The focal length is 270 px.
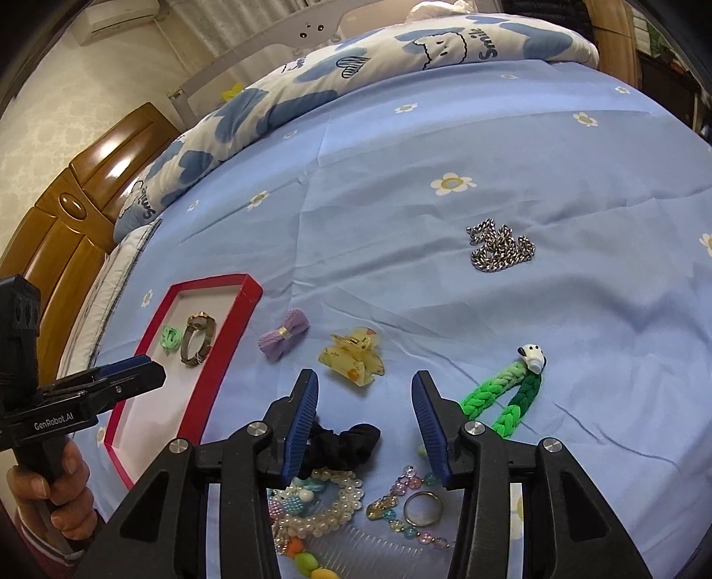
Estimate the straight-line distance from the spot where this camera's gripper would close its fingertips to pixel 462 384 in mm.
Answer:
69

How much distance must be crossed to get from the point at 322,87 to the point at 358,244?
631mm

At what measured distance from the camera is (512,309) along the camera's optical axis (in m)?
0.170

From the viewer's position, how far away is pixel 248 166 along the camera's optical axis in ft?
1.912

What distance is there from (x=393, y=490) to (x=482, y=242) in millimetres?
199

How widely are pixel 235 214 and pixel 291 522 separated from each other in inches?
18.60

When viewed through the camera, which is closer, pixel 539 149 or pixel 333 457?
pixel 333 457

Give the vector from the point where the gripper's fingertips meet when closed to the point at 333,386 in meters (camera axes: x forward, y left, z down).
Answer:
(0.063, 0.021, 0.022)

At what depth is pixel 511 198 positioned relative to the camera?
0.737 ft

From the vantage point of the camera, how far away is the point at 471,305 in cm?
18.5

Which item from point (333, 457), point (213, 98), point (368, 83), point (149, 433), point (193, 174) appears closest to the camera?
point (333, 457)

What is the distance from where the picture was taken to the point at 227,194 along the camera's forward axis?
527mm

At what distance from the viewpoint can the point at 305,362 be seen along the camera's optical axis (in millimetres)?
214

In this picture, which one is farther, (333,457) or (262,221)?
(262,221)

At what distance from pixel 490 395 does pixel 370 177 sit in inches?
11.37

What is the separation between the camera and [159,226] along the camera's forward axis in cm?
70.6

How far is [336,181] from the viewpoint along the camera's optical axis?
1.149ft

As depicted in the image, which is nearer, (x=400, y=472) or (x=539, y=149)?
(x=400, y=472)

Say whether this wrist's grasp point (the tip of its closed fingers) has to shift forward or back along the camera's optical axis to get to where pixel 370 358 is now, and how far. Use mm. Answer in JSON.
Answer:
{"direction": "forward", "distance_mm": 51}

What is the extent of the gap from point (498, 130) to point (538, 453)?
1.313 feet

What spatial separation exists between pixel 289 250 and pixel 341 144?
25.3 cm

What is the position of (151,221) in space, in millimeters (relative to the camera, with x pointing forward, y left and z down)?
(780, 795, -320)

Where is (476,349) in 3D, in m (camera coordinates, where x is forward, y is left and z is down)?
(0.167, -0.075, 0.028)

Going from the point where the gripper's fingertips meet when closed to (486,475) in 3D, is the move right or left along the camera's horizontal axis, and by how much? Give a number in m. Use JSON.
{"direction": "right", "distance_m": 0.031}

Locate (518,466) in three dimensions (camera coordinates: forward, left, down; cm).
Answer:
(6.1, -4.7, 4.8)

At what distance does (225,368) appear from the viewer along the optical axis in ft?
0.788

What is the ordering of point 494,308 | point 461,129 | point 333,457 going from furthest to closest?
1. point 461,129
2. point 494,308
3. point 333,457
